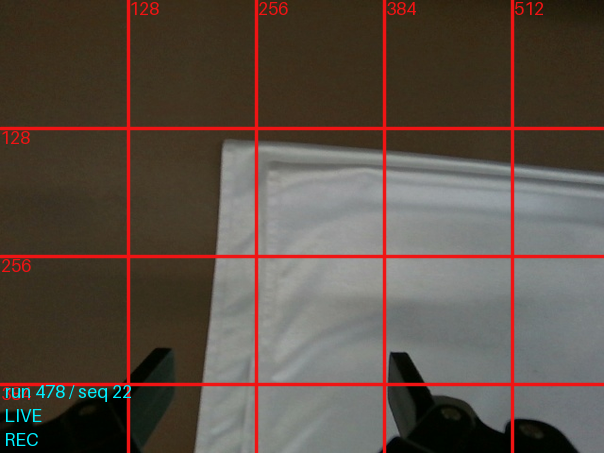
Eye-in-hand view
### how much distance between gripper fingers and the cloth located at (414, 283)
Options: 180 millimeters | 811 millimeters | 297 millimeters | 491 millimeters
180 millimeters

